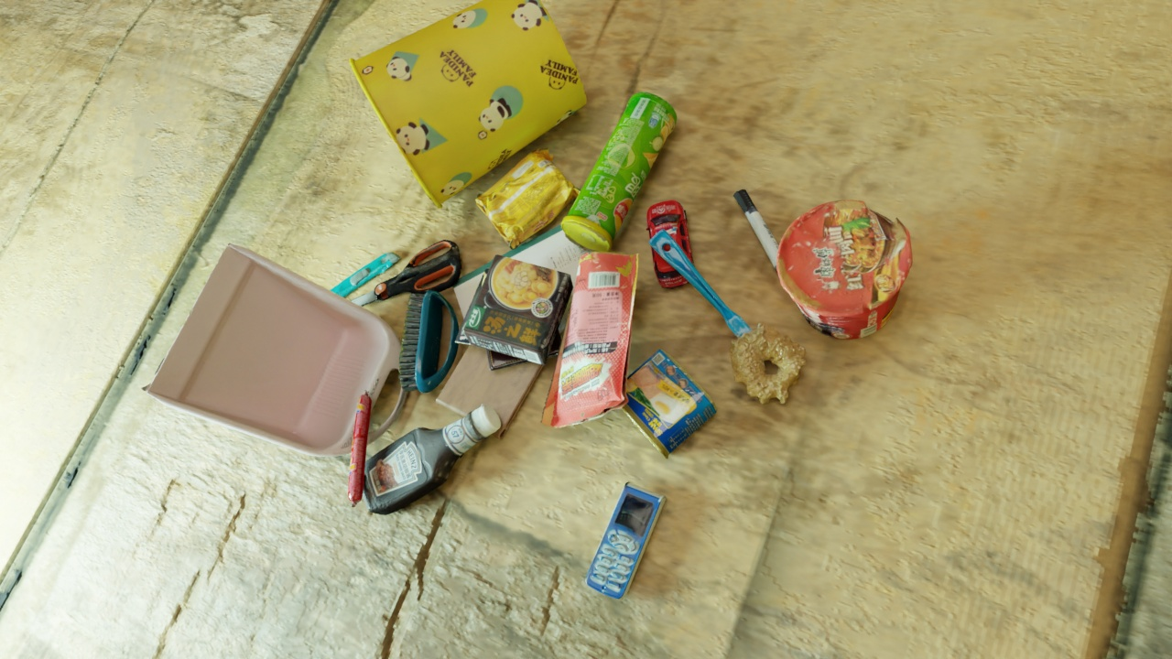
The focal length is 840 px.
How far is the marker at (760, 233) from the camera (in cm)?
103.4
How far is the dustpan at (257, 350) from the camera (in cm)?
108.4
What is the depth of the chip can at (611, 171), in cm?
110.0
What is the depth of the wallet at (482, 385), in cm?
107.0
